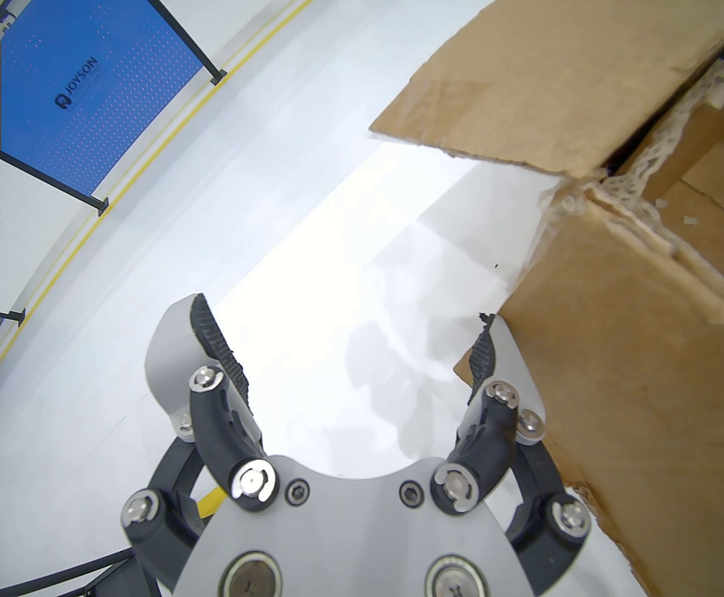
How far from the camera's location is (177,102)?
6.411 ft

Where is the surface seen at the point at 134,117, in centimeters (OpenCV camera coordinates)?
(-159.4, -137.6, 186.7)

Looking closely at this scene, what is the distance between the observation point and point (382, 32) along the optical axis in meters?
1.43

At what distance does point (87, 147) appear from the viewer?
5.965 feet

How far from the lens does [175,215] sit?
1660mm

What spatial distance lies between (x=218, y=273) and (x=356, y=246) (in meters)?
1.30

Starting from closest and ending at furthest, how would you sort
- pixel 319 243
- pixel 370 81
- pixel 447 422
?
pixel 447 422
pixel 319 243
pixel 370 81

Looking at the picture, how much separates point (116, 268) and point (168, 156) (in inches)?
35.20

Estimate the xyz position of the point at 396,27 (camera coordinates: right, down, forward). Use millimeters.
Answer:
(253, -1531, 1402)

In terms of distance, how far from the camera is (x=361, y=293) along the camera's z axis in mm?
261

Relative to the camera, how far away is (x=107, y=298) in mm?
1703

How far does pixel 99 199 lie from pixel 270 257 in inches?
107.87

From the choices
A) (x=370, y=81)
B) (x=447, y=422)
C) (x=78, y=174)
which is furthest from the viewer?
(x=78, y=174)

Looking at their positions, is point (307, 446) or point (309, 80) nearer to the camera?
point (307, 446)

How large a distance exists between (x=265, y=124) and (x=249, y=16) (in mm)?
1134

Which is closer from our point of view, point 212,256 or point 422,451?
point 422,451

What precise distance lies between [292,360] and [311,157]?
134.5 cm

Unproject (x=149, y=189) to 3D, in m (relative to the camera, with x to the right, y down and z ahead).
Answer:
(-1.450, -0.831, 1.880)

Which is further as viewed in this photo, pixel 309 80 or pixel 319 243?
pixel 309 80

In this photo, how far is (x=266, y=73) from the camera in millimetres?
1736

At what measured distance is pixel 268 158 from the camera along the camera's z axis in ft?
4.82

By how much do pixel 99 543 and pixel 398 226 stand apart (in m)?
2.08

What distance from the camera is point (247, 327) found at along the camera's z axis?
0.975 feet
